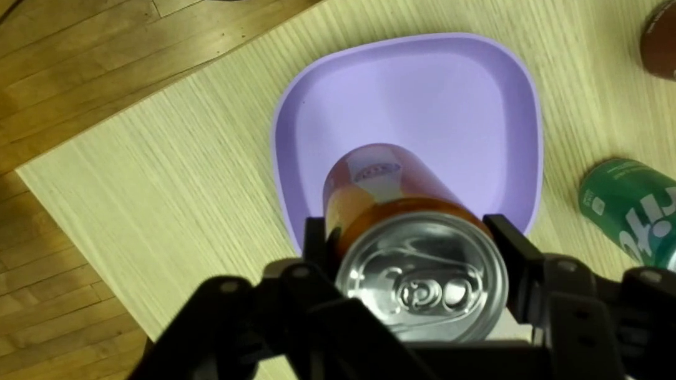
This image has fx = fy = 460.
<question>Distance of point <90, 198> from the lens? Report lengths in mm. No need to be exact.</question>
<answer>It's 352 mm away.</answer>
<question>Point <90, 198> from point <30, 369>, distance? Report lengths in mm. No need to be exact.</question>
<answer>About 1337 mm, straight-line.</answer>
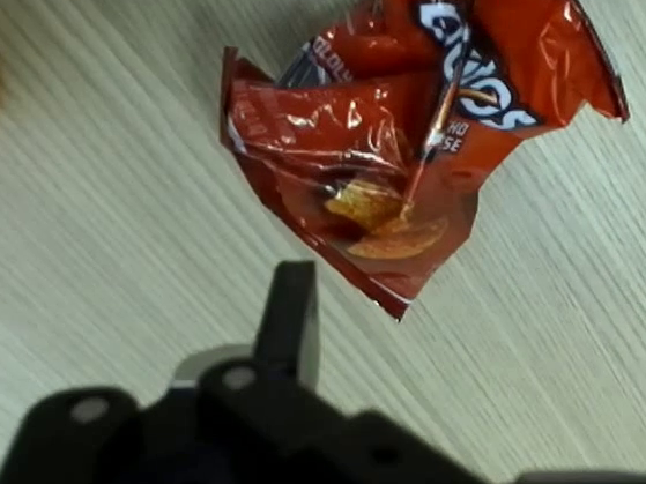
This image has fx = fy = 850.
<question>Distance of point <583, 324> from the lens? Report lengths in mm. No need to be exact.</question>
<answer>It's 376 mm away.</answer>
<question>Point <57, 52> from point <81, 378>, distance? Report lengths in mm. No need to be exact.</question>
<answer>About 138 mm, straight-line.</answer>
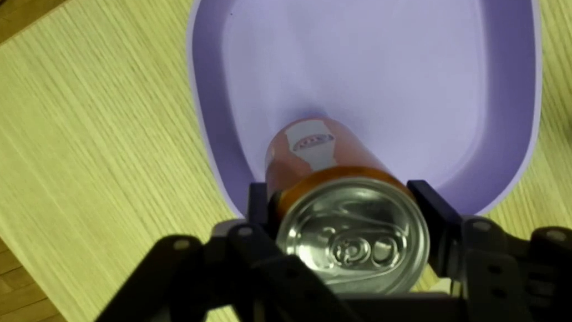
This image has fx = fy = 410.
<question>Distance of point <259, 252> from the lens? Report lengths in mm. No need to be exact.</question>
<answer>It's 111 mm away.</answer>
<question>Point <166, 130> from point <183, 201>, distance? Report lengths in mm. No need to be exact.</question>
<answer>About 50 mm, straight-line.</answer>
